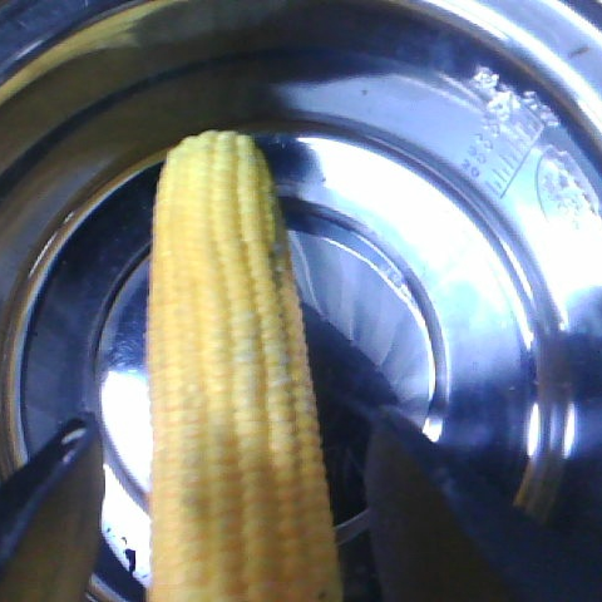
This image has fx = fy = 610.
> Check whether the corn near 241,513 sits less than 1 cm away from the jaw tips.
Nope
